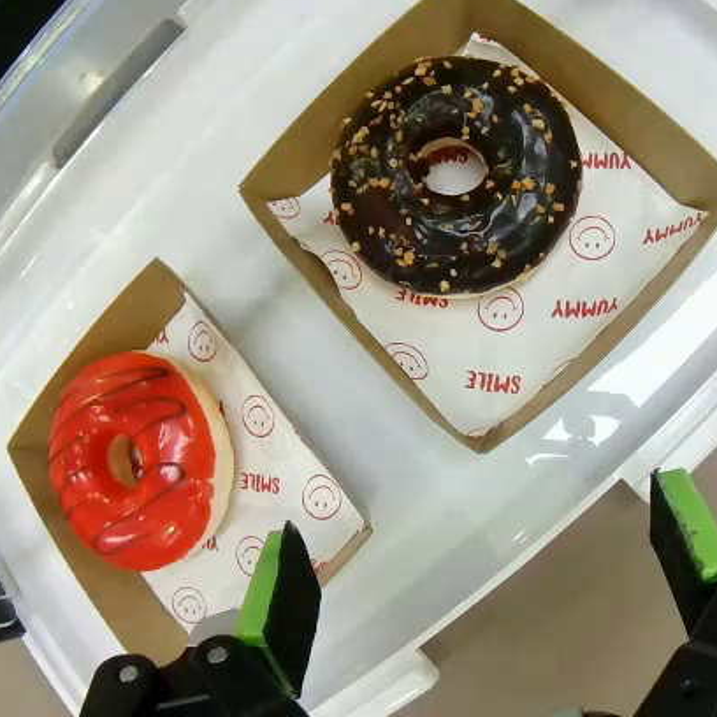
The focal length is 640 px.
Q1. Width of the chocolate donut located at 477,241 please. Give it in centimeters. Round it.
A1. 9 centimeters

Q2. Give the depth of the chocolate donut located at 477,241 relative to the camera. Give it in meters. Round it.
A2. 0.22 meters

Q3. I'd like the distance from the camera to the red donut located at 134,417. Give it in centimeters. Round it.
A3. 24 centimeters

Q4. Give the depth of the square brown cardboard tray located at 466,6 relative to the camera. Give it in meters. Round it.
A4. 0.24 meters

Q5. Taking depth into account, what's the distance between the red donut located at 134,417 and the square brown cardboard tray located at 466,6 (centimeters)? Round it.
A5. 21 centimeters

